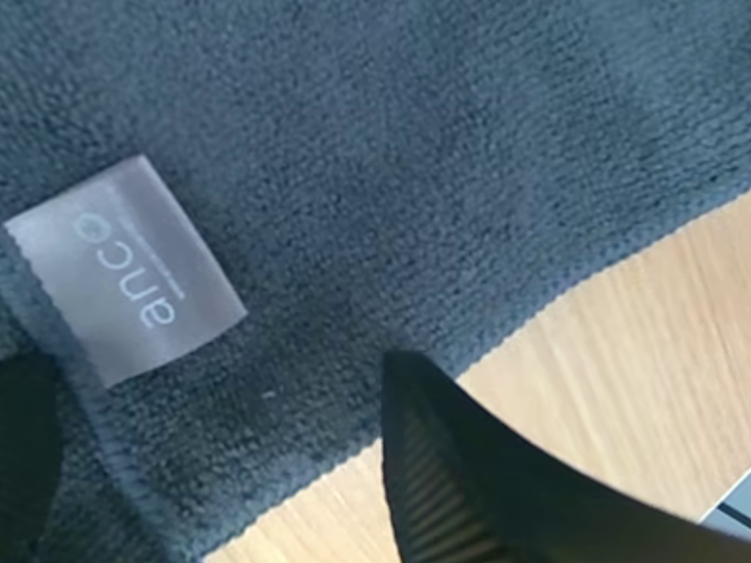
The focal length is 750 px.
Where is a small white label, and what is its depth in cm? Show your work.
Location: (127, 267)
Endpoints: (75, 187), (180, 356)
Apparent size = sqrt((180 - 75)**2 + (356 - 187)**2) = 199 px
Physical size ~ 2.6 cm
Distance = focal length * physical size / apparent size = 750 * 2.6 / 199 = 9.8 cm
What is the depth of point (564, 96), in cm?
11.8
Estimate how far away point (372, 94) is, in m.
0.106
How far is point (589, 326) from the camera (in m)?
0.166
